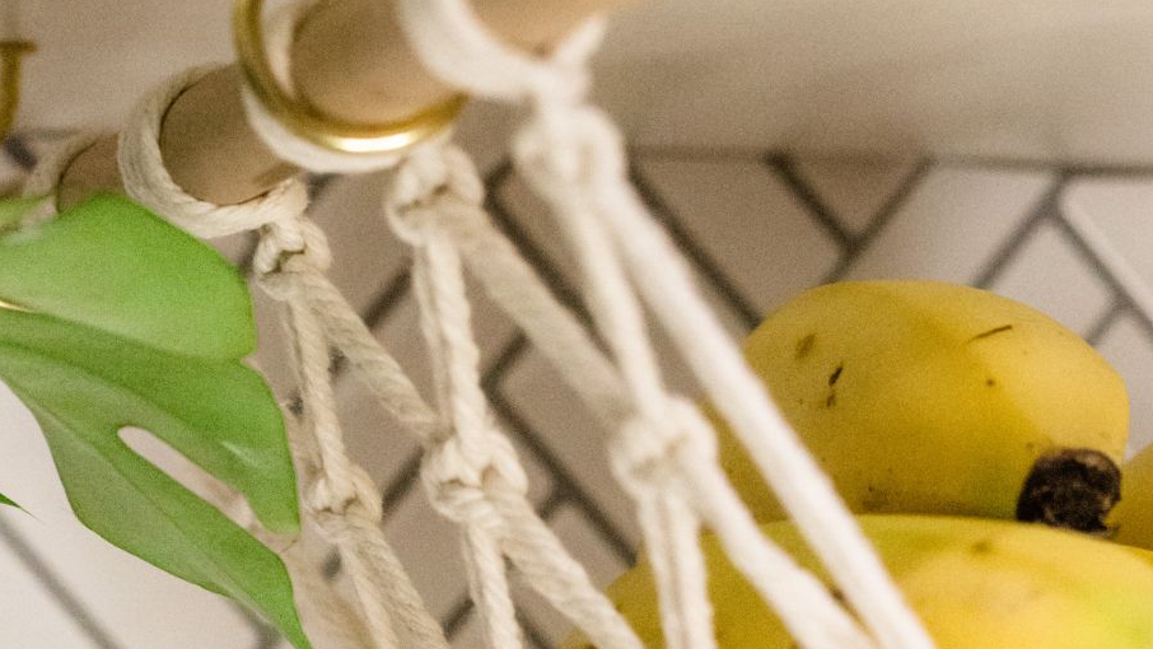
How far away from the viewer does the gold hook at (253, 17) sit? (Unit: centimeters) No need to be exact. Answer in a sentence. The gold hook at (253, 17) has a depth from the camera of 26 cm.
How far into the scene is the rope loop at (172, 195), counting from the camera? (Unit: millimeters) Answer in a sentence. In camera coordinates, the rope loop at (172, 195) has a depth of 294 mm.
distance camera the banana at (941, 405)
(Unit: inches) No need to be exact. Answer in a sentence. The range from the camera to the banana at (941, 405) is 13 in.
